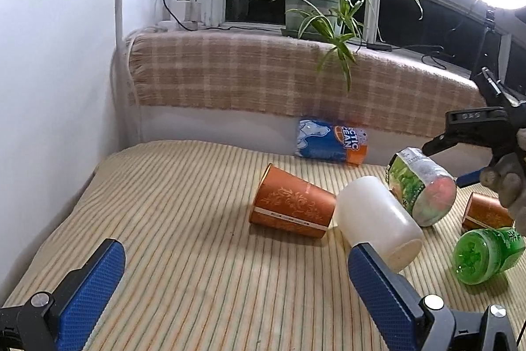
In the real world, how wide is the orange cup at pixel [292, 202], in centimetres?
5.8 cm

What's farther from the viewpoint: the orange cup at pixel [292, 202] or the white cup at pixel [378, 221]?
The orange cup

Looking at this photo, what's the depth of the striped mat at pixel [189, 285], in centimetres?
23.8 cm

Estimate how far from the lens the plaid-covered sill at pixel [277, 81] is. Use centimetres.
44.2 cm

